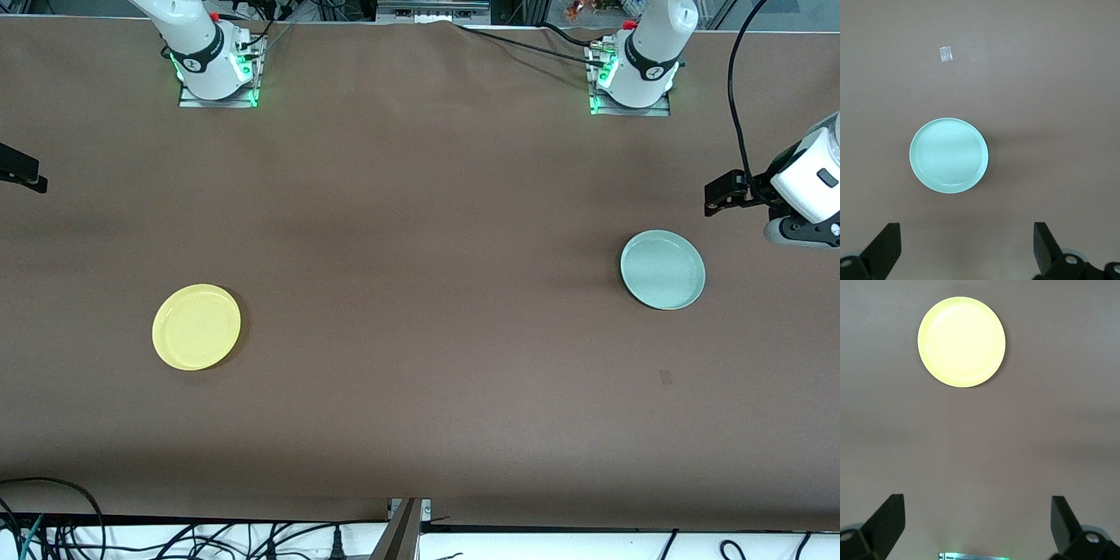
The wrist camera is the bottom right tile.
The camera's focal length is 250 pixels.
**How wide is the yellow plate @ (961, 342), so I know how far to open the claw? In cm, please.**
18.8 cm

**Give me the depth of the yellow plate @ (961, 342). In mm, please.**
539 mm

